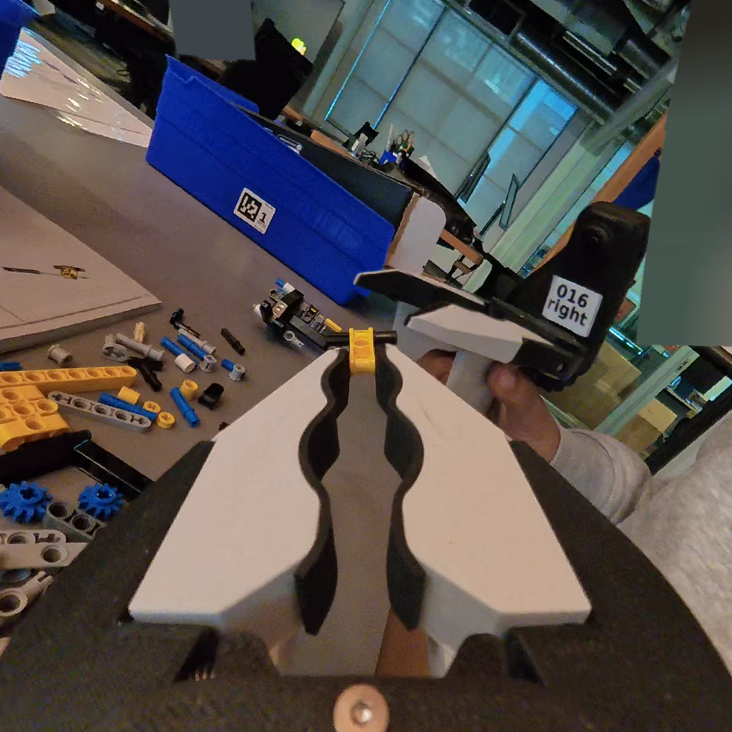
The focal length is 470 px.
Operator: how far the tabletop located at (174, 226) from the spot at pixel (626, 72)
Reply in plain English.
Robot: That's roughly 5787 mm.
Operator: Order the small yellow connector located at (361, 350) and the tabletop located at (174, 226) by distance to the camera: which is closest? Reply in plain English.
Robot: The small yellow connector is closer.
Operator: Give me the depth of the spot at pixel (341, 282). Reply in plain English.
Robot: It's 510 mm away.
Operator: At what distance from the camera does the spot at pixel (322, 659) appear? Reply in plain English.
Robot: Its depth is about 165 mm.
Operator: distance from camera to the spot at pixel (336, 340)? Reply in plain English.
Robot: It's about 254 mm away.
